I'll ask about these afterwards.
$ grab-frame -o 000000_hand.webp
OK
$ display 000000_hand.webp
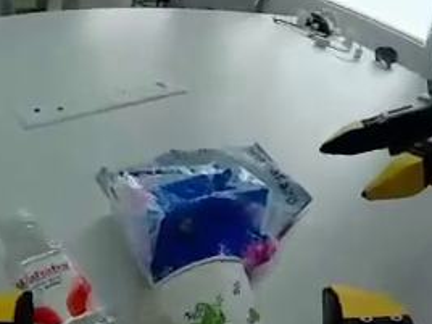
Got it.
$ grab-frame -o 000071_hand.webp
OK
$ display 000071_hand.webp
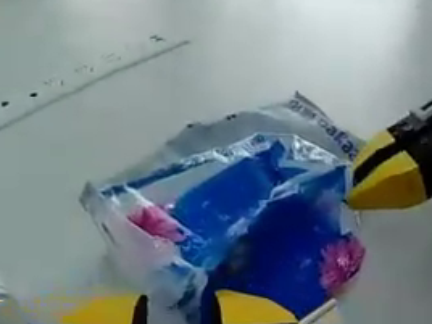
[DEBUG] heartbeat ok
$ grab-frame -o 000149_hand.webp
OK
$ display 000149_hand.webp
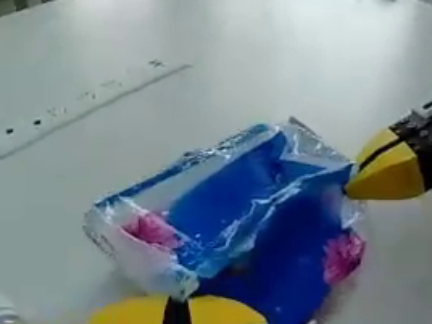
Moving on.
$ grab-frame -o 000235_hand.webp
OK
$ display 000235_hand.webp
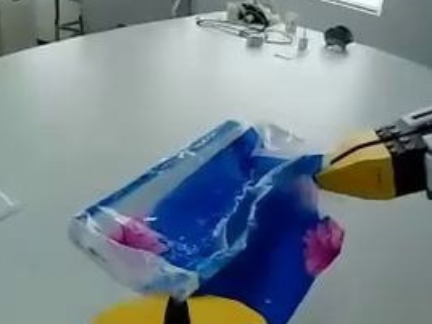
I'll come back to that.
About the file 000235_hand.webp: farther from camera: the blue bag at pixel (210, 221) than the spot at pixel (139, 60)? no
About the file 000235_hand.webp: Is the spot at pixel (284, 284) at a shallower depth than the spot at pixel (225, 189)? yes
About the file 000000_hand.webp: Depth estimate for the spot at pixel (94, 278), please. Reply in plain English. The range from the camera to the spot at pixel (94, 278) is 25.0 cm.
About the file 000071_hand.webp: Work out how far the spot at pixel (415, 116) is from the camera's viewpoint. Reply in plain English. Relative to the camera, the spot at pixel (415, 116) sits at a depth of 20.0 cm.
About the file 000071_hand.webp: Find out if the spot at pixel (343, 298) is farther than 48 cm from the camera no
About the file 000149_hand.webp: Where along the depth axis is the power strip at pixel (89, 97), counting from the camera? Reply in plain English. Relative to the camera, the power strip at pixel (89, 97) sits at a depth of 39.1 cm.
